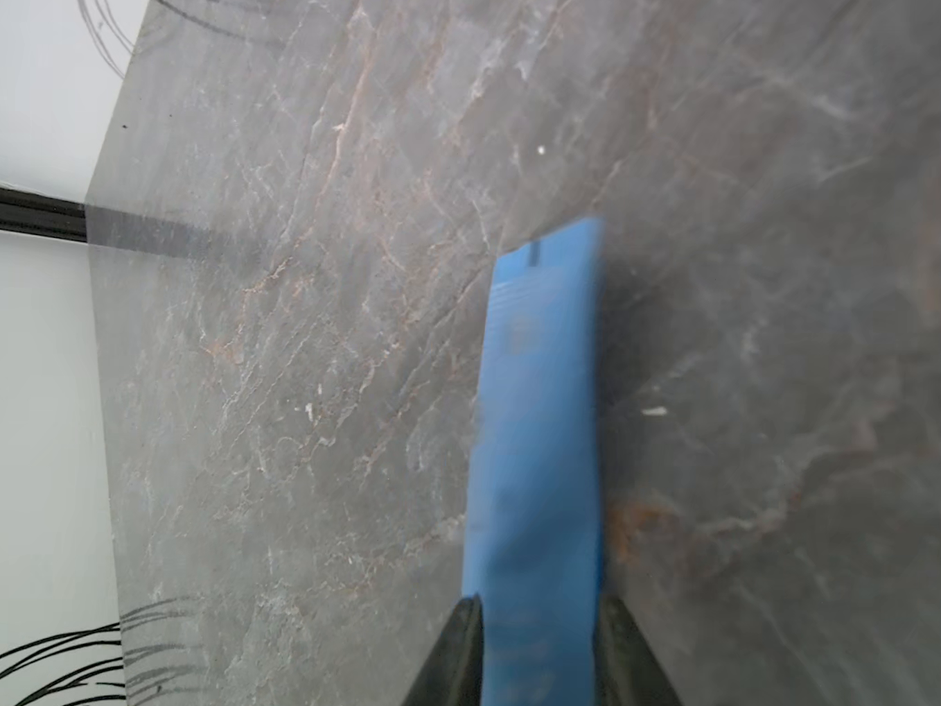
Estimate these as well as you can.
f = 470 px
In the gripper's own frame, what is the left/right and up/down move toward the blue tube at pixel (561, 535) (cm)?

0.6 centimetres to the right, then 0.6 centimetres up.

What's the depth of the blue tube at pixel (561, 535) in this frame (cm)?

10.5 centimetres.

